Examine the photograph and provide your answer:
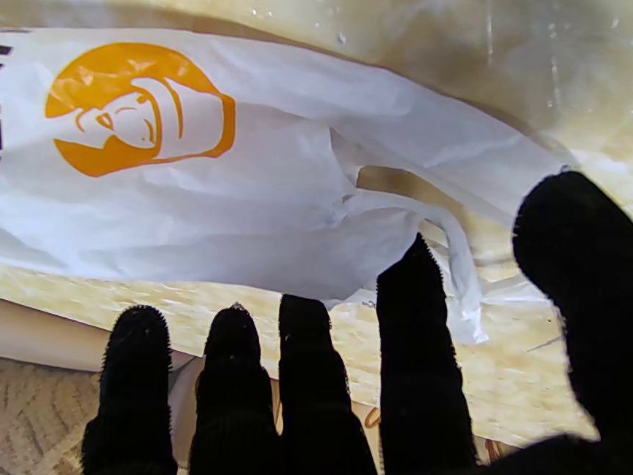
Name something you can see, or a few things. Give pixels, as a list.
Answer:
- orange logo (138,111)

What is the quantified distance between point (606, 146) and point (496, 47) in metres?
0.049

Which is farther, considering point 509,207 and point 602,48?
point 509,207

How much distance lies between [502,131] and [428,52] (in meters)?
0.032

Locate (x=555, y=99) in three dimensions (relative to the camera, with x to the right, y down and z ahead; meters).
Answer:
(0.066, -0.038, 0.104)

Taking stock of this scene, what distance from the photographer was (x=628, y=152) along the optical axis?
0.112 metres

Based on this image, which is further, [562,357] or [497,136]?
[562,357]

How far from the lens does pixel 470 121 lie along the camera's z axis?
0.111 metres

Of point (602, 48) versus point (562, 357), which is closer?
point (602, 48)

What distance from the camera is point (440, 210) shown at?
5.37 inches

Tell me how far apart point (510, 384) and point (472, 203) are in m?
0.223

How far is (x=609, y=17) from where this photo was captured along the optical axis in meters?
0.085

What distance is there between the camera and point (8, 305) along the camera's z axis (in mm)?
335

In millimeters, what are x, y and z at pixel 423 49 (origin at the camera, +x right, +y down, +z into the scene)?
(28, -49, 102)

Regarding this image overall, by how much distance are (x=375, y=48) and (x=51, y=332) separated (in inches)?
13.83

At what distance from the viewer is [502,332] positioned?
22.7 centimetres

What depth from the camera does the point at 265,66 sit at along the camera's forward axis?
106mm

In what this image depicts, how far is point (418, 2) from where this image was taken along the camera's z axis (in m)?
0.093
